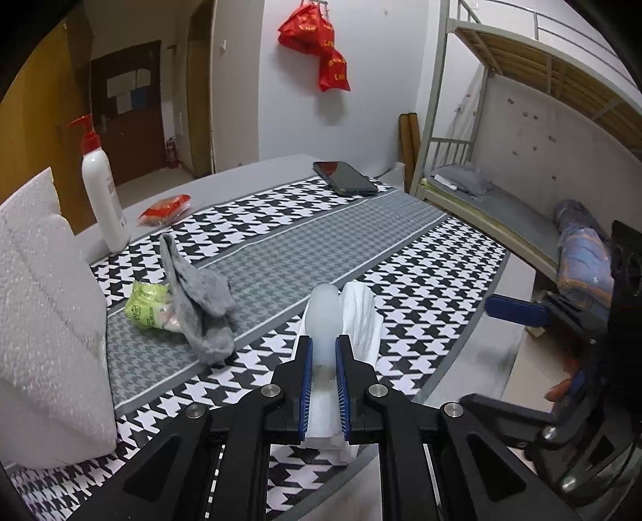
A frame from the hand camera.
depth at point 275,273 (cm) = 24
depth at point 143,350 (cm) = 16
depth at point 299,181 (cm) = 43
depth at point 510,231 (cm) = 101
